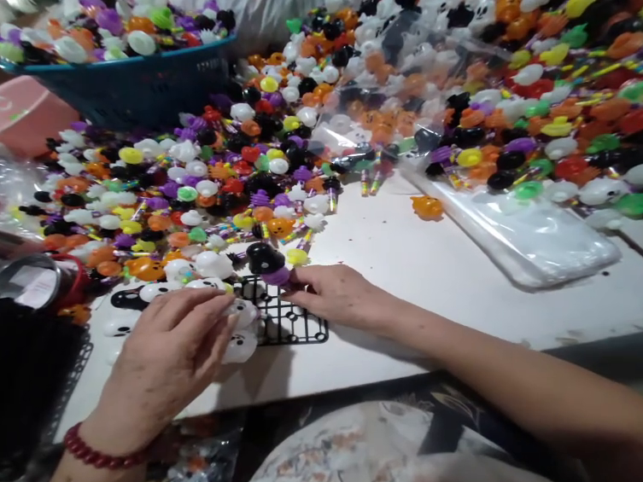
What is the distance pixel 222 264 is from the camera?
0.31 m

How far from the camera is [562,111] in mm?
376

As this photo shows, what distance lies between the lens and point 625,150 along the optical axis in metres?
0.35

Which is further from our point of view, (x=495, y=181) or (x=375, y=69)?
(x=375, y=69)

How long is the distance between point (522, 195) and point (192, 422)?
87.2 cm

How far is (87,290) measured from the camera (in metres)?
0.44

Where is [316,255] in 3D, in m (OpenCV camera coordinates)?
(-0.008, 0.030, 0.405)

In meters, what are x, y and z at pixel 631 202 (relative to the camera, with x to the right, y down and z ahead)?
(0.374, -0.061, 0.341)

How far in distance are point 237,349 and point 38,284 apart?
45.6cm

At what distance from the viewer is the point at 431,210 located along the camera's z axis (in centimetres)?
38.7

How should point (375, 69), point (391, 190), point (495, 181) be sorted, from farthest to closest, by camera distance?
point (375, 69) → point (391, 190) → point (495, 181)

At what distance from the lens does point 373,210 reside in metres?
0.43

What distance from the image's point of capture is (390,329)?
0.774 feet

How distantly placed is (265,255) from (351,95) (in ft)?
1.61

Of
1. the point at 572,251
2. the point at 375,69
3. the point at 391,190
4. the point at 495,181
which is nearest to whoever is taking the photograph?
the point at 572,251

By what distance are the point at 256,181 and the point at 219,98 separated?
0.21 metres

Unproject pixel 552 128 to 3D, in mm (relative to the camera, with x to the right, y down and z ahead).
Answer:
(307, -198, 378)

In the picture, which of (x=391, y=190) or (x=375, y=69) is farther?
(x=375, y=69)

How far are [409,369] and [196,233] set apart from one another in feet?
1.27

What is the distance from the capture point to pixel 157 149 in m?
0.44

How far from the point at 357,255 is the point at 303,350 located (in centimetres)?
18.3

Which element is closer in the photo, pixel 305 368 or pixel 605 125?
pixel 305 368

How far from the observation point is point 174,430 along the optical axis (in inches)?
23.99
